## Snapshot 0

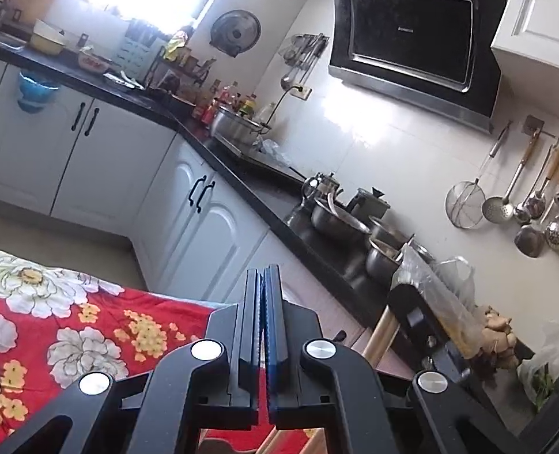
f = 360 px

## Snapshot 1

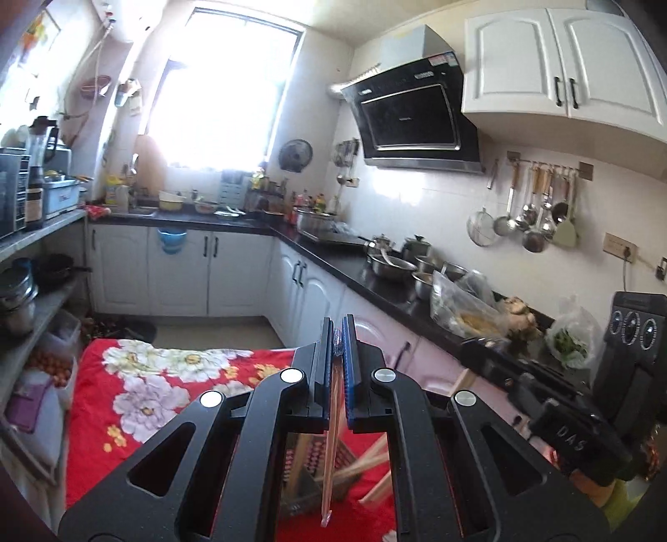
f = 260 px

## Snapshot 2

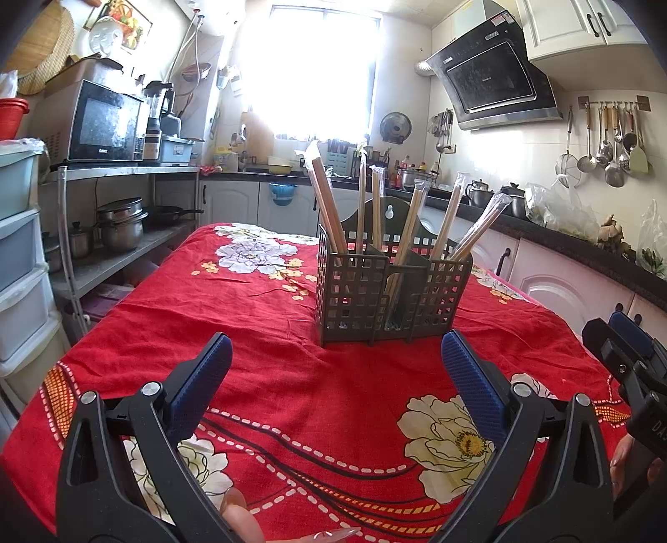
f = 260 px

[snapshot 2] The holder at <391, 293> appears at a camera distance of 0.9 feet.
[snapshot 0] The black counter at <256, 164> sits 4.0 feet from the camera.
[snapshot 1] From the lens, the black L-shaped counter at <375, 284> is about 3.0 feet away.
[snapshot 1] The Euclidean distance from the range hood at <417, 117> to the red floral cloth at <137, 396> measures 5.0 feet.
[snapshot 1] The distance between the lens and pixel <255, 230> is 5.1 feet.
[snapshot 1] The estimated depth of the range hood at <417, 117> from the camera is 3.7 feet.
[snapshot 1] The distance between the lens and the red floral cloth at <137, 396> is 1.1 feet.
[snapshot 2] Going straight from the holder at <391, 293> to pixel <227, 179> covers 5.2 feet.
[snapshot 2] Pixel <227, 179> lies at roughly 5.0 feet from the camera.
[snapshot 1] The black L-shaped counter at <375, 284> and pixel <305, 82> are 6.7 feet apart.
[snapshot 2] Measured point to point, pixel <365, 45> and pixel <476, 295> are 8.6 feet apart.
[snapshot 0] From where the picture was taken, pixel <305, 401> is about 0.2 feet away.
